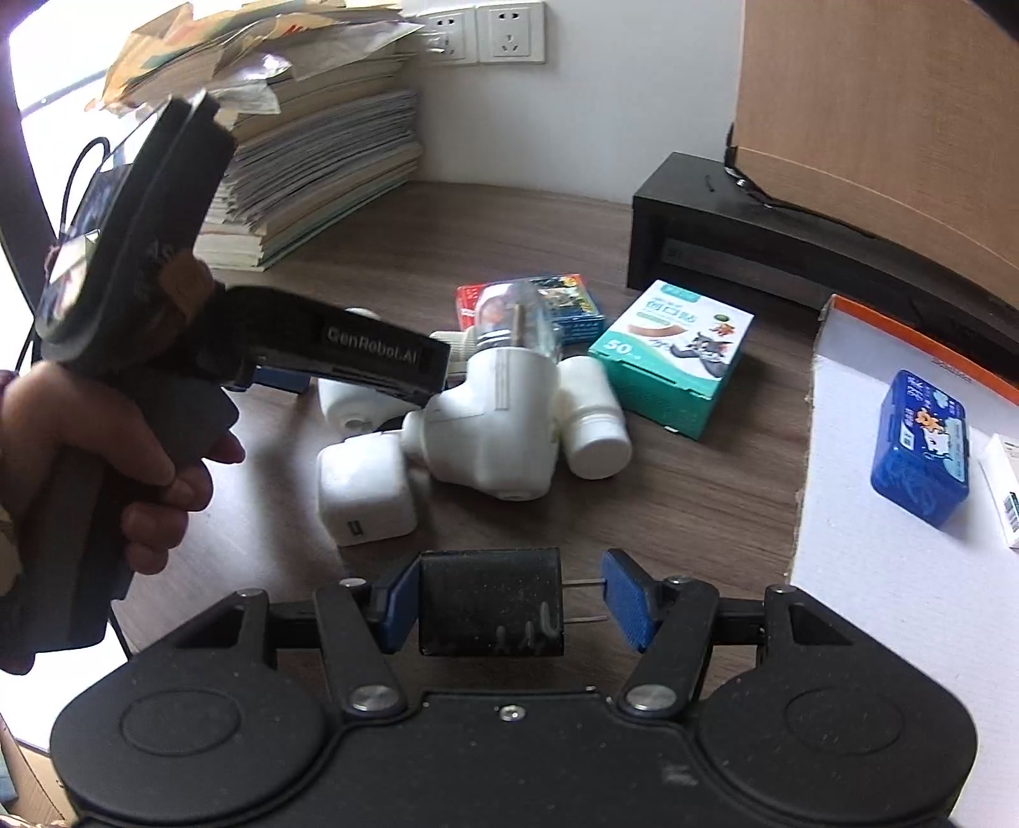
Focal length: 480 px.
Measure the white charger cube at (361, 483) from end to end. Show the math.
Real size ≈ 4.7 cm
Opposite edges: (353, 437), (373, 541)
Apparent size = √((373 − 353)² + (541 − 437)²) = 106 px
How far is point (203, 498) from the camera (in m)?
0.15
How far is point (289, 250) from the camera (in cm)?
42.8
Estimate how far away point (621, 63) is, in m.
0.37
